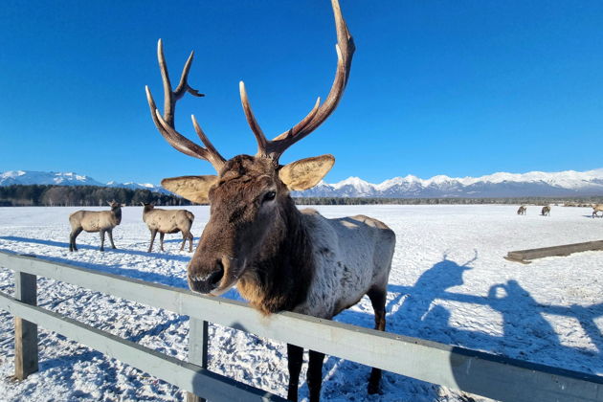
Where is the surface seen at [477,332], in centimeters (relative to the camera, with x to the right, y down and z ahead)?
(317, 237, 496)

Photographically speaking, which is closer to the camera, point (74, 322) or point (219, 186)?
point (219, 186)

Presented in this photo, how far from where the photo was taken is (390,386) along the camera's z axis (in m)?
3.55

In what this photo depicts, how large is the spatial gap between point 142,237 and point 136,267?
23.6ft

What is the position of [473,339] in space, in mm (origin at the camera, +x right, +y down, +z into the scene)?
(2945, 2370, 4715)

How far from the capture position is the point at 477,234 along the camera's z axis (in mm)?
17016

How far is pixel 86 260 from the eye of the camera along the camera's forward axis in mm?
9391

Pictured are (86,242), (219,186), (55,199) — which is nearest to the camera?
(219,186)

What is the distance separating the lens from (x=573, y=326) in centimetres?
513

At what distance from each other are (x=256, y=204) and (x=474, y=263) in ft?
35.5

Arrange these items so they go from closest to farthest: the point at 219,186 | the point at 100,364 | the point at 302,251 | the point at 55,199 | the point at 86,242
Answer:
1. the point at 219,186
2. the point at 302,251
3. the point at 100,364
4. the point at 86,242
5. the point at 55,199

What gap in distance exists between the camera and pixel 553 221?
25.5 m

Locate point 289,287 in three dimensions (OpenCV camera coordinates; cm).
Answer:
(-10, 69, 220)

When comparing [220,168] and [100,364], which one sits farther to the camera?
[100,364]

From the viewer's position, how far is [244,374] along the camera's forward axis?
12.1 ft

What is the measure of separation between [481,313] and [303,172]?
5819 millimetres

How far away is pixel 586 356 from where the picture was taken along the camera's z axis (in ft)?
13.7

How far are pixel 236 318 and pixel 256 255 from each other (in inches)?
17.3

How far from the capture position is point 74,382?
3.22 meters

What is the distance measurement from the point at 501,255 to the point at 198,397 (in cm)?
1307

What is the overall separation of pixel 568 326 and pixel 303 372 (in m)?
5.14

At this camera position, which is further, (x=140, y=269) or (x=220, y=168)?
(x=140, y=269)

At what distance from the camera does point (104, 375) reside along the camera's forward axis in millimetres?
3393
